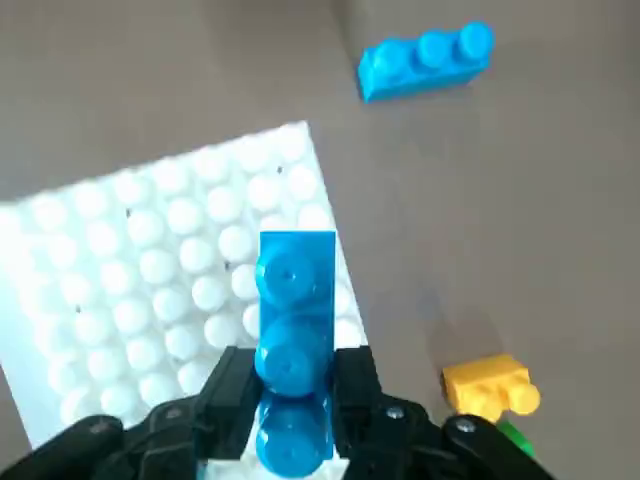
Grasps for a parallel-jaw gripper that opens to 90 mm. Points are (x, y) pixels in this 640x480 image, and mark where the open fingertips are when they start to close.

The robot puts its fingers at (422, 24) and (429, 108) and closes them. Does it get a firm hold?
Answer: Yes

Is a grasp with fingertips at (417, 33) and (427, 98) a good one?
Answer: Yes

